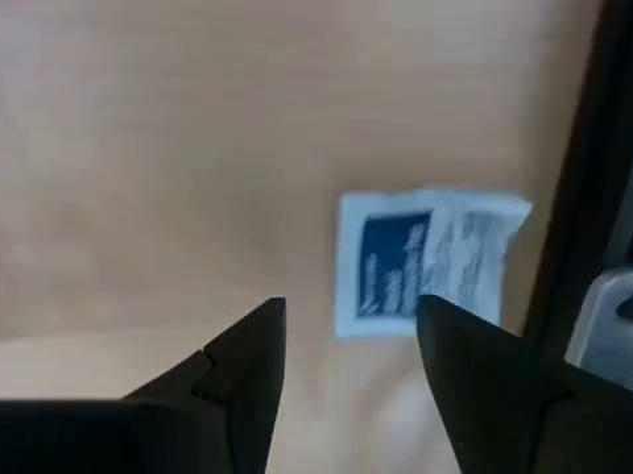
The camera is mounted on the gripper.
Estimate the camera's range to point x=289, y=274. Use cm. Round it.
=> Roughly 13 cm.
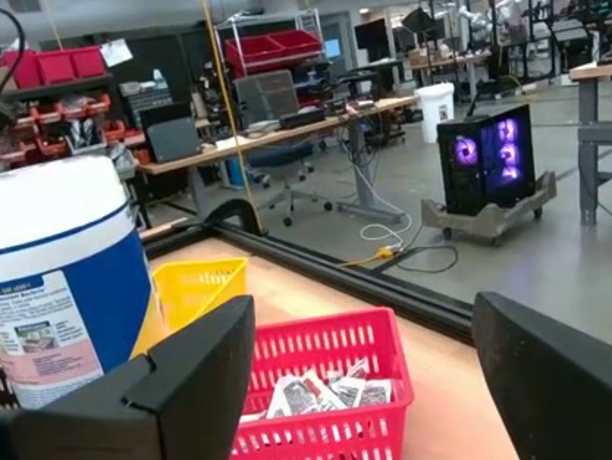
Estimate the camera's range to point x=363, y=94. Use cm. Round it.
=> Roughly 323 cm.
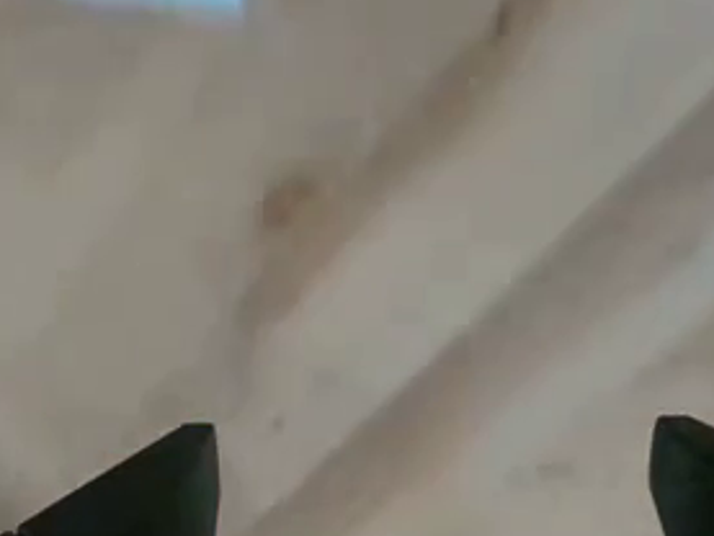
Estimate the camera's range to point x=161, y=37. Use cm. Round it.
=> Roughly 16 cm.
